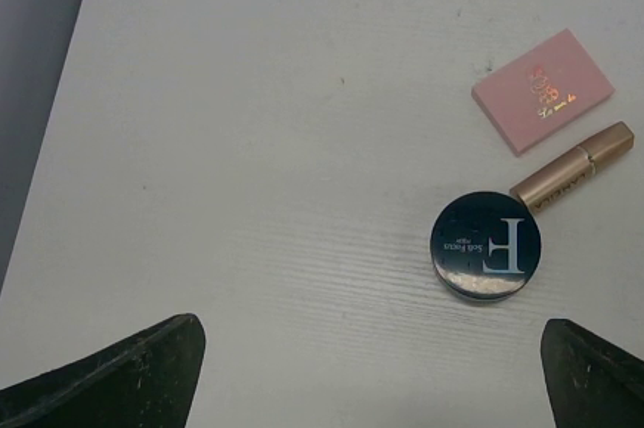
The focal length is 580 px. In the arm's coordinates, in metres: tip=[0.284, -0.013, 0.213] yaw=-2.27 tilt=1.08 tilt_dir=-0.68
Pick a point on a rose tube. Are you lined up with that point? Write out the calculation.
Rose tube: pixel (572, 164)
Going straight down, the gripper lands at: (397, 358)
Error right in the image ≈ 0.103 m
Error up in the image ≈ 0.113 m
Image right, in the arm's axes = (cos(yaw), sin(yaw)) = (cos(-2.27), sin(-2.27)) = (-0.644, -0.765)
Image up, in the arm's axes = (-sin(yaw), cos(yaw)) = (0.765, -0.644)
Move = error right × image right + error up × image up = 0.103 × (-0.644, -0.765) + 0.113 × (0.765, -0.644) = (0.020, -0.152) m
Target = tip + move = (0.284, -0.013) + (0.020, -0.152) = (0.304, -0.165) m
Length of the move = √(0.020² + (-0.152)²) = 0.153 m
Lined up (within 0.02 m)? 0.153 ≥ 0.02, so no
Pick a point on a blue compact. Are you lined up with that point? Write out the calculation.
Blue compact: pixel (485, 247)
Going straight down, the gripper lands at: (397, 358)
Error right in the image ≈ 0.050 m
Error up in the image ≈ 0.062 m
Image right, in the arm's axes = (cos(yaw), sin(yaw)) = (cos(-2.27), sin(-2.27)) = (-0.644, -0.765)
Image up, in the arm's axes = (-sin(yaw), cos(yaw)) = (0.765, -0.644)
Move = error right × image right + error up × image up = 0.050 × (-0.644, -0.765) + 0.062 × (0.765, -0.644) = (0.015, -0.078) m
Target = tip + move = (0.284, -0.013) + (0.015, -0.078) = (0.299, -0.091) m
Length of the move = √(0.015² + (-0.078)²) = 0.079 m
Lined up (within 0.02 m)? 0.079 ≥ 0.02, so no
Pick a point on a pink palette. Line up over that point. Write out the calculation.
Pink palette: pixel (544, 92)
Going straight down, the gripper lands at: (397, 358)
Error right in the image ≈ 0.091 m
Error up in the image ≈ 0.164 m
Image right, in the arm's axes = (cos(yaw), sin(yaw)) = (cos(-2.27), sin(-2.27)) = (-0.644, -0.765)
Image up, in the arm's axes = (-sin(yaw), cos(yaw)) = (0.765, -0.644)
Move = error right × image right + error up × image up = 0.091 × (-0.644, -0.765) + 0.164 × (0.765, -0.644) = (0.067, -0.175) m
Target = tip + move = (0.284, -0.013) + (0.067, -0.175) = (0.351, -0.188) m
Length of the move = √(0.067² + (-0.175)²) = 0.187 m
Lined up to begin with (within 0.02 m)? 0.187 ≥ 0.02, so no
